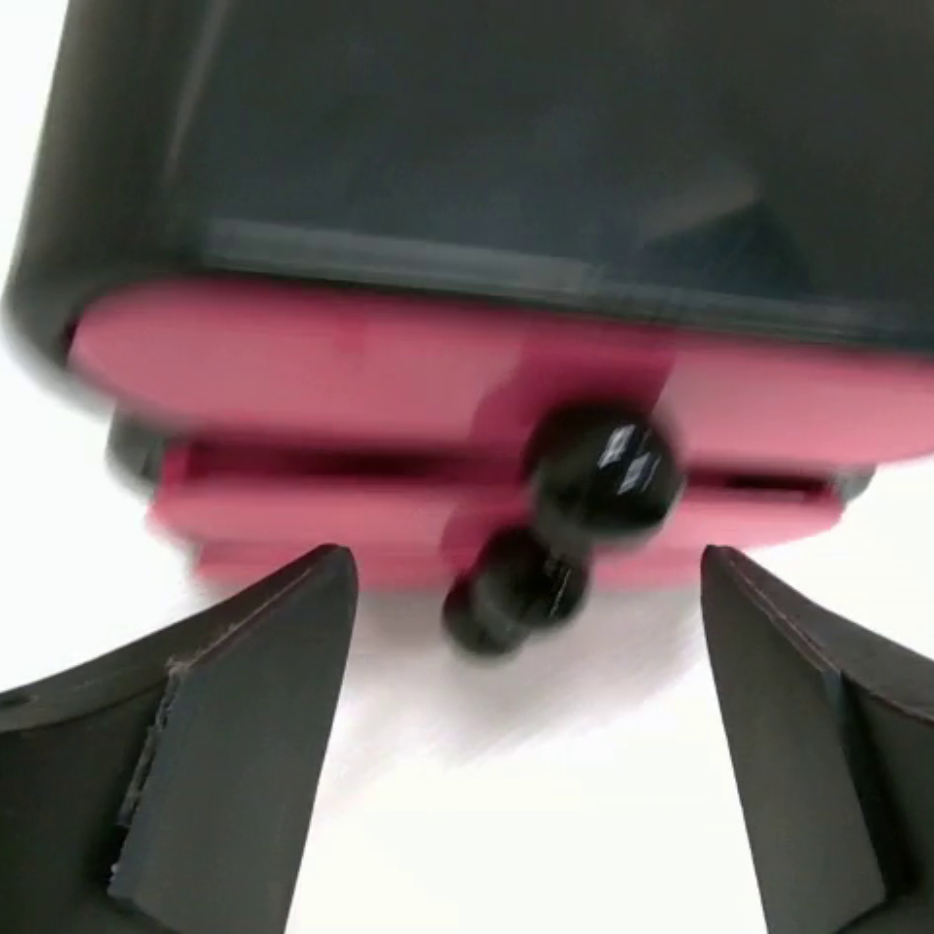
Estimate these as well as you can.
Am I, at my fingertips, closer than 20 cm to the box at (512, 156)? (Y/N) Y
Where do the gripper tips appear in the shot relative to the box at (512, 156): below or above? below
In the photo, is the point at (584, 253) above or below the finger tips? above
